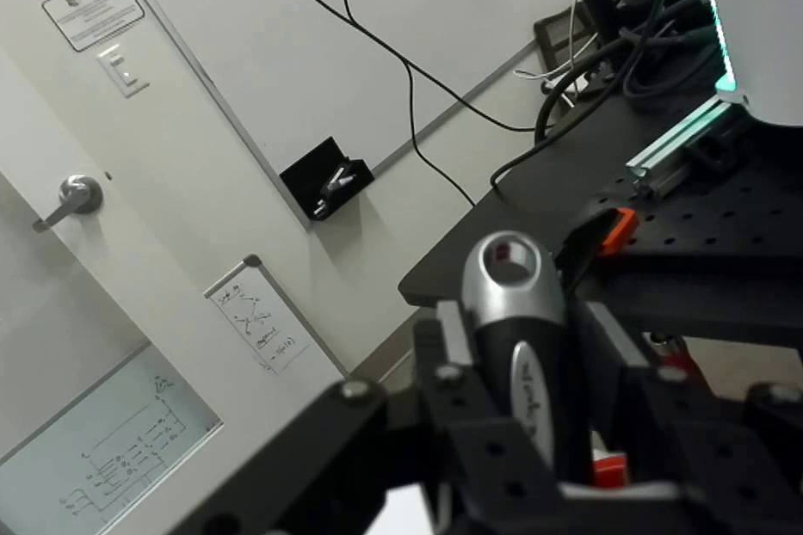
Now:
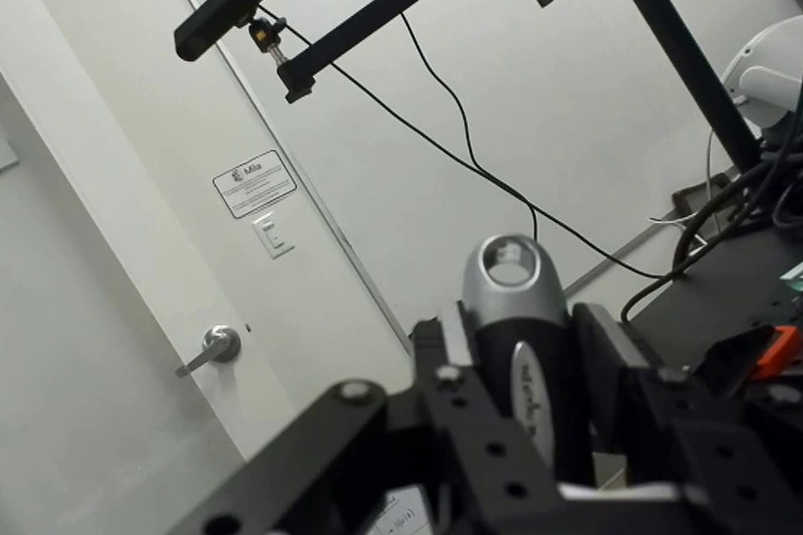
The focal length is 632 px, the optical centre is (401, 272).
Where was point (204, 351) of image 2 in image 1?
[62, 204]
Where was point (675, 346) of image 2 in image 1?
[534, 213]
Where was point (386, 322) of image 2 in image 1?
[256, 162]
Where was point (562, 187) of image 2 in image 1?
[431, 17]
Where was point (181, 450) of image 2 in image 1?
[50, 303]
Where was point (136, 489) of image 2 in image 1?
[7, 345]
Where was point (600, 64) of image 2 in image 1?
out of view
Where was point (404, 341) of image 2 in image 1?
[276, 183]
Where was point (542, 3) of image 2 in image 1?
out of view
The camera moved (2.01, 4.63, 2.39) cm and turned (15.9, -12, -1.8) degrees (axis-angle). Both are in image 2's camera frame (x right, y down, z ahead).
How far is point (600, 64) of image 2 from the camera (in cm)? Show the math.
Same point in image 1: out of view, so can't triangulate
Estimated depth ≈ 194.7 cm
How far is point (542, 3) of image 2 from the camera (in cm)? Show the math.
Same point in image 1: out of view, so can't triangulate
Estimated depth ≈ 86.2 cm
